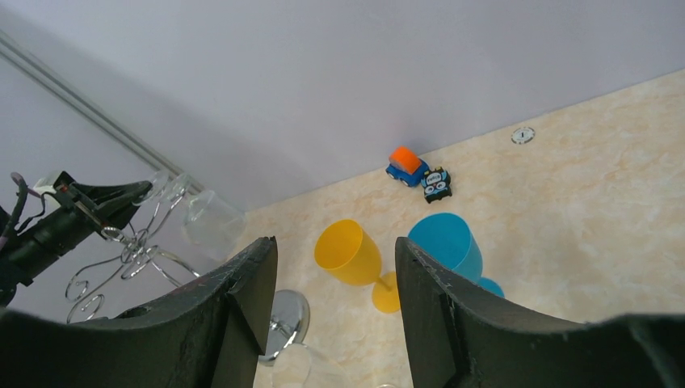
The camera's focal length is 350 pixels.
(1) Suppose the fingers open to 100 millimetres. Is the toy car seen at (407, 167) too wide to slip between them? (yes/no)
Solution: no
(2) Toward the toy car seen at (407, 167), how far does the yellow goblet seen at (353, 272) need to go in each camera direction: left/right, up/down, forward/back?
Solution: right by 112 millimetres, up by 162 millimetres, forward by 202 millimetres
